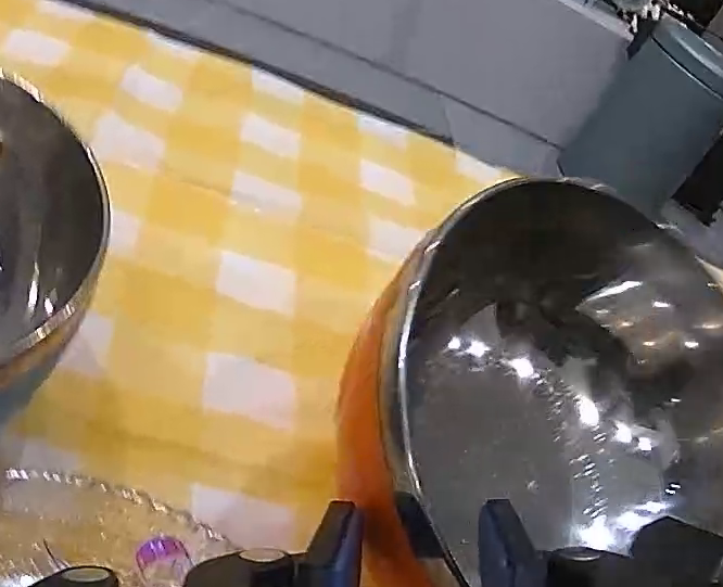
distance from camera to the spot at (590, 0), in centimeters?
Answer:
The depth of the spot at (590, 0) is 162.4 centimeters.
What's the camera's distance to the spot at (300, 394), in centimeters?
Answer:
The estimated depth of the spot at (300, 394) from the camera is 27.4 centimeters.
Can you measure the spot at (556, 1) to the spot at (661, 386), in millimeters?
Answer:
From the spot at (556, 1) to the spot at (661, 386) it is 1505 millimeters.
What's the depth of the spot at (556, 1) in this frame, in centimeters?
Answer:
Looking through the camera, the spot at (556, 1) is about 153.8 centimeters away.
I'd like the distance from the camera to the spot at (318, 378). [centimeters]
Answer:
The distance between the lens and the spot at (318, 378) is 28.5 centimeters.
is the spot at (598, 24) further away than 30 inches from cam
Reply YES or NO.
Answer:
YES.
